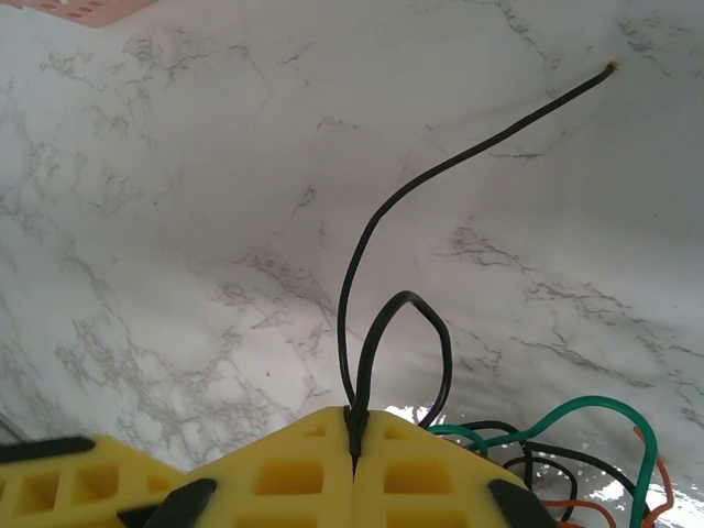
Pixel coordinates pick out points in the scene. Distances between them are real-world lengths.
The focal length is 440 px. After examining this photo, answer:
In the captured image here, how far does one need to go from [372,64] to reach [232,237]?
12.4 cm

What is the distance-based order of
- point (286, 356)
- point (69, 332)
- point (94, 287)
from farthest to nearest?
point (69, 332) → point (94, 287) → point (286, 356)

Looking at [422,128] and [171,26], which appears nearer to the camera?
[422,128]

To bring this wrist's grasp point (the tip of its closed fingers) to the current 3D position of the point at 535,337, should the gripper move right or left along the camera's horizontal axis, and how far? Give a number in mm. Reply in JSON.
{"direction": "right", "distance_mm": 69}

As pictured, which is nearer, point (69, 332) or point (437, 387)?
point (437, 387)

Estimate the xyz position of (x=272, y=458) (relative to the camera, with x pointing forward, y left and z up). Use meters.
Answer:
(0.071, 0.013, -0.031)

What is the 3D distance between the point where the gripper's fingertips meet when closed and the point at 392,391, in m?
0.11

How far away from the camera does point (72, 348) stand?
388 mm

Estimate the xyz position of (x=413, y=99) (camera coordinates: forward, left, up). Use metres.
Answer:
(0.185, -0.026, 0.072)

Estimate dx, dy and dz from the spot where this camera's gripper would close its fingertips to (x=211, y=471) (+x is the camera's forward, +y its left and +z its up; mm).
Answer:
(-27, 22, 4)

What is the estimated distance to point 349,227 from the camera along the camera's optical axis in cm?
20.8

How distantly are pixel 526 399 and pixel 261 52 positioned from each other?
0.702ft

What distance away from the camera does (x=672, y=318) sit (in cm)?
13.9

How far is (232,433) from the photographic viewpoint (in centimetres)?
26.9

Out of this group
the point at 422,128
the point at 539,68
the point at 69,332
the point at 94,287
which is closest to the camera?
the point at 539,68

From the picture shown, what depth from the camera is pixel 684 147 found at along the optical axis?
13.4 centimetres

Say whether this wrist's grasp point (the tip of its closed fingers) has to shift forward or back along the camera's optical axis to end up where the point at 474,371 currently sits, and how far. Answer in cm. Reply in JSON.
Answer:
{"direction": "forward", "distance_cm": 8.5}

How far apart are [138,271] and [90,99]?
0.14 meters

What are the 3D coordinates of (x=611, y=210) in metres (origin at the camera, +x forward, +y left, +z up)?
(0.147, -0.088, 0.019)

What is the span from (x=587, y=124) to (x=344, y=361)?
0.14 m

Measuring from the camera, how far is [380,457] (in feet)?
0.23

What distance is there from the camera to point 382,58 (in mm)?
192

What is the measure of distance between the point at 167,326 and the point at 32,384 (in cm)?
26.5

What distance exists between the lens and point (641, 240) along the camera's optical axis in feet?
0.47

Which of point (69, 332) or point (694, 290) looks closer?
point (694, 290)

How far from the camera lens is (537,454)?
0.542ft

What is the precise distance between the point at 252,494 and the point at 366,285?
0.482 feet
